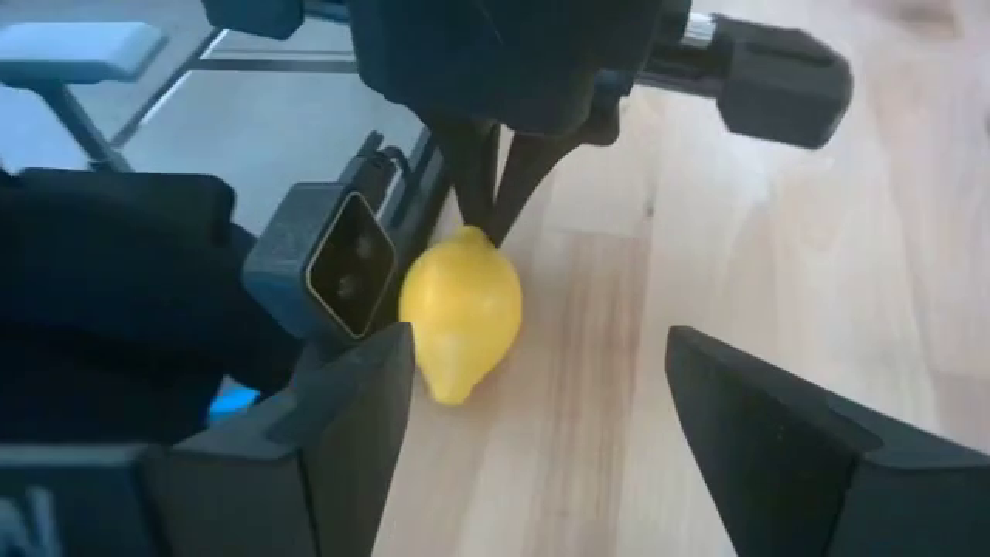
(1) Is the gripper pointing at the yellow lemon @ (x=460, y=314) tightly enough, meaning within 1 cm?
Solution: no
